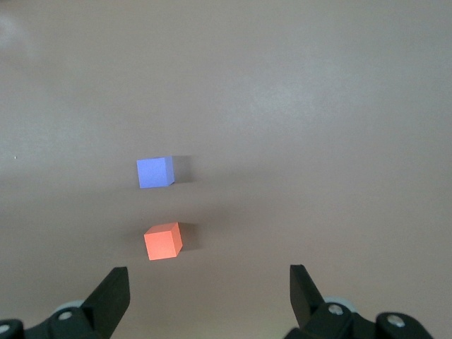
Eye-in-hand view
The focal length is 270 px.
Prompt: Would you say the blue block is less than 1000 millimetres from the gripper's fingertips? (Y/N)
Response: Y

